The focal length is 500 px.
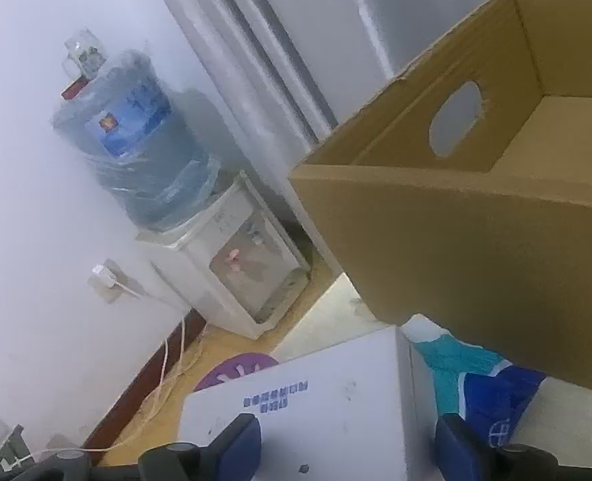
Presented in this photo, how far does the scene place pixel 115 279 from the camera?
4.162 ft

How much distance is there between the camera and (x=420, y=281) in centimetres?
25.8

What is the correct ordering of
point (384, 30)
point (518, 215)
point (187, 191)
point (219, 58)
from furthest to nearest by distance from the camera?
point (187, 191)
point (219, 58)
point (384, 30)
point (518, 215)

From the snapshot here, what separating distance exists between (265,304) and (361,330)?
1.009 meters

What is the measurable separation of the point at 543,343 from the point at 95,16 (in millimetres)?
1220

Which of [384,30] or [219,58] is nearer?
[384,30]

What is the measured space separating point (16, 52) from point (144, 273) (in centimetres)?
67.4

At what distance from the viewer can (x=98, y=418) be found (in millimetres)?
1279

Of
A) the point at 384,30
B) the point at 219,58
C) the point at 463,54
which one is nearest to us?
the point at 463,54

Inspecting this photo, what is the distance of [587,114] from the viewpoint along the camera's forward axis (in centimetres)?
37.2

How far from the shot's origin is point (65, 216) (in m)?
1.158

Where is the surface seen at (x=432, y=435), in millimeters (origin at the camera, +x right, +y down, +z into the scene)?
(37, 53, 127)

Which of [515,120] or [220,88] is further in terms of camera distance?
[220,88]

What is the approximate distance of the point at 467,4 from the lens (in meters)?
0.587

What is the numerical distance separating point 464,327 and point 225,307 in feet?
3.452

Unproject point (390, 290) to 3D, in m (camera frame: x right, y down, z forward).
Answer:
(0.053, 0.028, 0.283)

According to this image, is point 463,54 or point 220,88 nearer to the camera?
point 463,54

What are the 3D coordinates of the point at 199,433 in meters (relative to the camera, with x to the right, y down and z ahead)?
(-0.032, 0.061, 0.154)

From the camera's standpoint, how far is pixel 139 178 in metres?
1.093

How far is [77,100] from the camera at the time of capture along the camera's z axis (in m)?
1.001

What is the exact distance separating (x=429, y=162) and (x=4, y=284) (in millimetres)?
1103

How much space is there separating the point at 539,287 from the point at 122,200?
108.6cm

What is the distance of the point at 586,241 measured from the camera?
0.162 m
